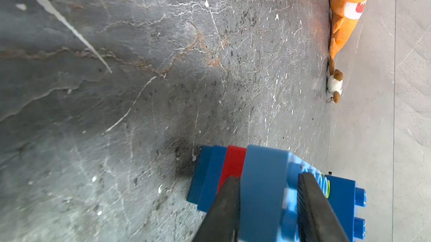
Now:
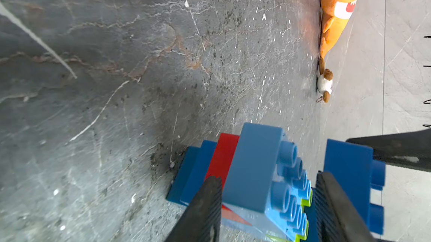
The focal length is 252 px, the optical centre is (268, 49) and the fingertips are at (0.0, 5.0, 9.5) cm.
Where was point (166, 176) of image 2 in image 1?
[189, 169]
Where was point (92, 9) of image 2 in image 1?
[125, 8]
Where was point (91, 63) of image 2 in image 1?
[124, 59]
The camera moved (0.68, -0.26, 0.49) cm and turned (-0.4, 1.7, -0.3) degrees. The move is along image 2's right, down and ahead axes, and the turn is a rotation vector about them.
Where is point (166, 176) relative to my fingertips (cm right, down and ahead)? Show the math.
In image 1: (189, 169)
Lens distortion: small
With the camera's turn undone = (189, 169) rotated by (0.4, -1.7, 0.3) degrees = (180, 168)
Parallax in x = 180 − 166 = 14 px
Pixels from centre = 180 − 268 = -88 px
Depth = (focal length × move right − pixels from centre × move ahead) ÷ parallax = (252 × 0.68 − (-88) × 0.49) ÷ 14 = (171.36 − (-43.12)) ÷ 14 = 214.48 ÷ 14 = 15.3 cm
Right of the camera ≈ -6.2 cm
Down from the camera ≈ 7.2 cm
From the fingertips = (right, down, depth) − fingertips = (-6.2, 7.2, 15.3) − (0.0, 5.0, 9.5) = (-6.2, 2.2, 5.8) cm
If I closed now, would that point be between the fingertips? no
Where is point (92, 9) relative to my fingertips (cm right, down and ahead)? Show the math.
In image 1: (125, 8)
Lens distortion: small
With the camera's turn undone = (125, 8) rotated by (0.4, -1.7, 0.3) degrees = (115, 5)
Parallax in x = 115 − 92 = 23 px
Pixels from centre = 115 − 268 = -153 px
Depth = (focal length × move right − pixels from centre × move ahead) ÷ parallax = (252 × 0.68 − (-153) × 0.49) ÷ 23 = (171.36 − (-74.97)) ÷ 23 = 246.33 ÷ 23 = 10.7 cm
Right of the camera = (x − centre x) × depth ÷ focal length = (92 − 268) × 10.7 ÷ 252 = -7.5 cm
Down from the camera = (y − centre y) × depth ÷ focal length = (9 − 49) × 10.7 ÷ 252 = -1.7 cm
From the fingertips = (right, down, depth) − fingertips = (-7.5, -1.7, 10.7) − (0.0, 5.0, 9.5) = (-7.5, -6.7, 1.2) cm
If I closed now, would that point be between the fingertips? no
